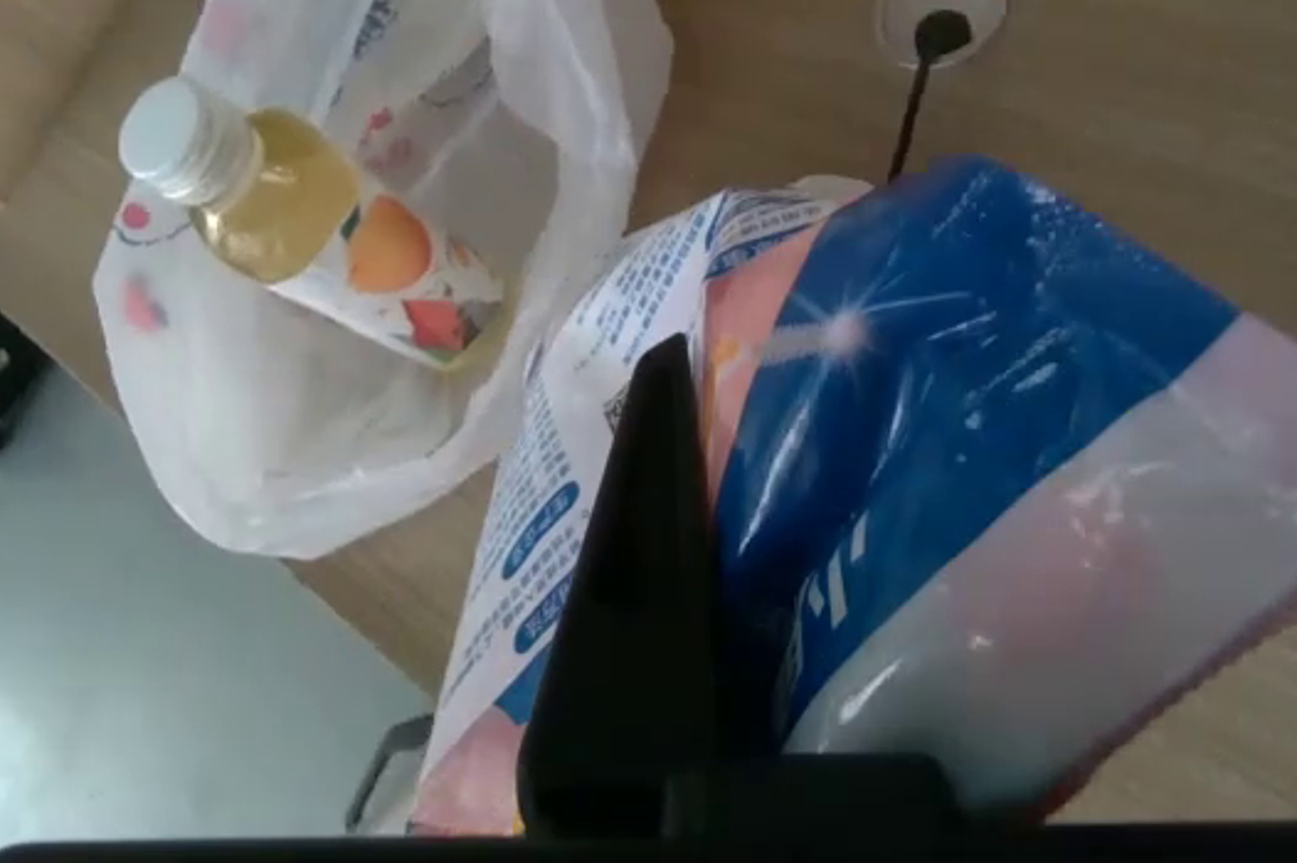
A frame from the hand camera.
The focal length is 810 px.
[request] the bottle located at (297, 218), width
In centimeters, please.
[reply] about 5.8 cm
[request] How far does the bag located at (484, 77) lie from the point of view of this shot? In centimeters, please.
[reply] about 43.1 cm
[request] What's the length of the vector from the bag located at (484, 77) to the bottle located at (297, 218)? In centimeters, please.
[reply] about 17.8 cm
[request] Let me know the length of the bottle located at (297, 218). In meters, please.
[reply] about 0.175 m
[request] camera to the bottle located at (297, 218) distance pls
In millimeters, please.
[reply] about 297 mm
